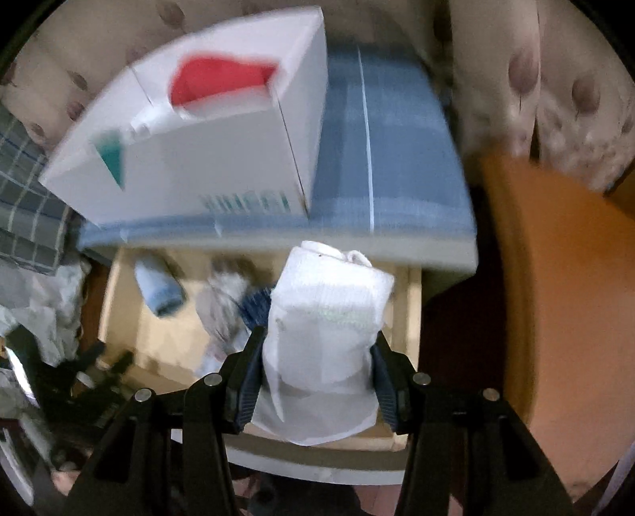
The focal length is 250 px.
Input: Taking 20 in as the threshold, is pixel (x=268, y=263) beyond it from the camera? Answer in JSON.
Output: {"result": false}
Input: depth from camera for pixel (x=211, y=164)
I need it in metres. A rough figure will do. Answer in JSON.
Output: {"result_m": 0.15}
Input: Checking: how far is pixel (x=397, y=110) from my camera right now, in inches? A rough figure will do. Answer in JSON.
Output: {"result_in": 9}
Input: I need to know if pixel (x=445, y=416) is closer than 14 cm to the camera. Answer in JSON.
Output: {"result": true}
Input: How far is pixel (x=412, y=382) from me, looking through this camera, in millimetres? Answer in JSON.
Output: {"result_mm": 73}
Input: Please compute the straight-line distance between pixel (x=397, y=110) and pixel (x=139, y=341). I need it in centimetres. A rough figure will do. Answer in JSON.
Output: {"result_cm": 51}
